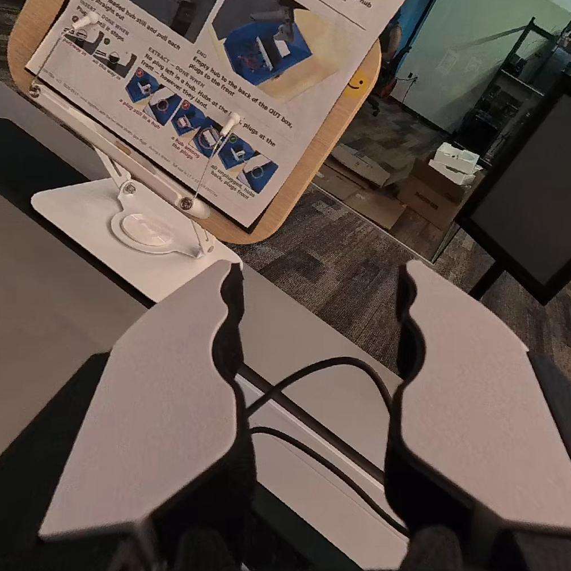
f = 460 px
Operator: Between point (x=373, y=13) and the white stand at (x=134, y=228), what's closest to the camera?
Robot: Point (x=373, y=13)
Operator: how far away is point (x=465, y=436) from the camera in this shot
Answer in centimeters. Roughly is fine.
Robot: Around 7 cm
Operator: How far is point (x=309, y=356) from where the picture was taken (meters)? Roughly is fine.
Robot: Around 0.55 m
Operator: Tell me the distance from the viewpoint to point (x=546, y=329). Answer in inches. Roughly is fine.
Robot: Around 111 in
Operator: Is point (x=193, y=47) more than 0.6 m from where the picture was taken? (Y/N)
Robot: N
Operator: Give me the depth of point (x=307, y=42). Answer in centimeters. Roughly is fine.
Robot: Around 40 cm
